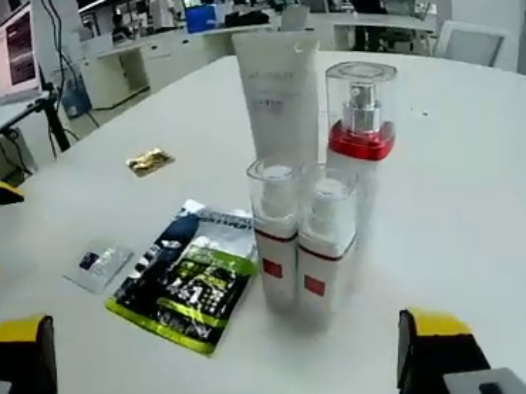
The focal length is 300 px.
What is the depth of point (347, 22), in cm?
206.7
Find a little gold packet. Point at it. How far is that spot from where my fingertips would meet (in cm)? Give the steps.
Where the fingertips would meet: at (249, 308), depth ≈ 12.8 cm
Little gold packet: at (148, 161), depth ≈ 48.5 cm
Ahead = object depth - fingertip depth = 48.5 - 12.8 = 35.7 cm
Right of the fingertips ≈ -13.7 cm
Down from the fingertips ≈ -9.6 cm
Total distance = √(ahead² + right² + down²) = √(35.7² + (-13.7)² + (-9.6)²) = 39.4 cm
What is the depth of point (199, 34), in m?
2.477
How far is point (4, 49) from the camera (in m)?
0.613
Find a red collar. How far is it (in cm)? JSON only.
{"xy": [358, 128], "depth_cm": 15.8}
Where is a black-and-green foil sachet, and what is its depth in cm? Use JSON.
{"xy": [188, 276], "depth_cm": 26.4}
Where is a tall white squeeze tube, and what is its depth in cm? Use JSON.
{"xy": [279, 107], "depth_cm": 18.7}
